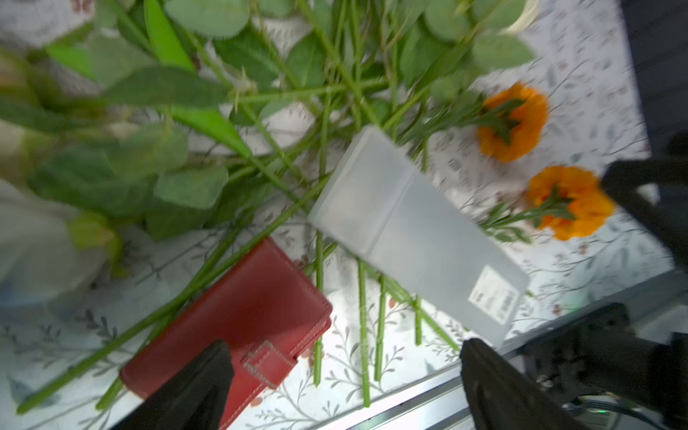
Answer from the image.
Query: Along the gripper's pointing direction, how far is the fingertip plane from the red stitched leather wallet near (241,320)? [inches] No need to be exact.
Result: 2 inches
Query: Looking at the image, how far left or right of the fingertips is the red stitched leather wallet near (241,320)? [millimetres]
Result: Left: 65 millimetres
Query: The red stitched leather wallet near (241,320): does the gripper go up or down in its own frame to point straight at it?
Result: Down
